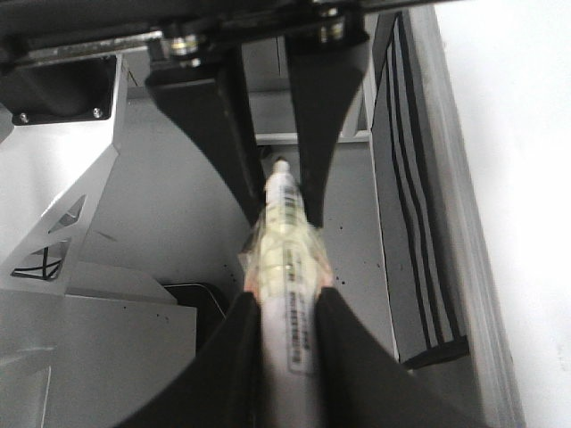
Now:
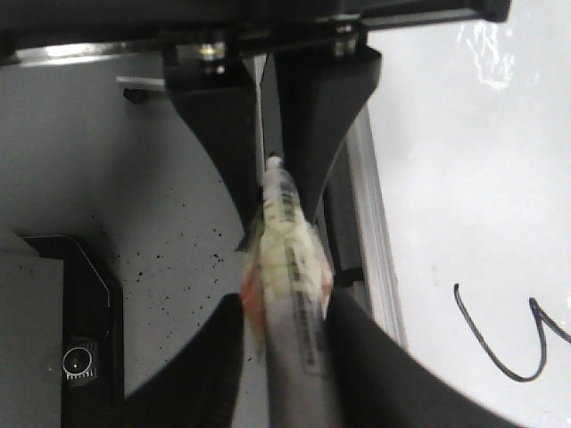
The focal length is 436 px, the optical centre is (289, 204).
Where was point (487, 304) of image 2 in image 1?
out of view
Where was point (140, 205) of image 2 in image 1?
hidden
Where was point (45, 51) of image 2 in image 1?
moved
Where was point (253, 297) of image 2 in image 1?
moved
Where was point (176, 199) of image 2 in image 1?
hidden
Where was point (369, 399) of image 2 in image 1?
on the gripper
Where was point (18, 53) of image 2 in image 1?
moved
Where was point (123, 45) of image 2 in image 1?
moved
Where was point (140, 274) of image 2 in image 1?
hidden
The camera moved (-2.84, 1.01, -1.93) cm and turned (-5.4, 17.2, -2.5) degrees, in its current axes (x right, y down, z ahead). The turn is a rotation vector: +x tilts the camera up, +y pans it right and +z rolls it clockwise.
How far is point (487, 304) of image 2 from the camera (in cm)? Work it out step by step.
In image 1: out of view, so can't triangulate
Estimated depth ≈ 24.5 cm
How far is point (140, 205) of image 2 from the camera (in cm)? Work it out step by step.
In image 1: hidden, so can't triangulate
Estimated depth ≈ 111.5 cm
